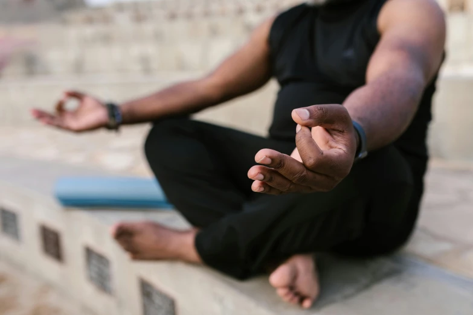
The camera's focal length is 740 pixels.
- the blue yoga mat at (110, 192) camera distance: 2.42 meters.
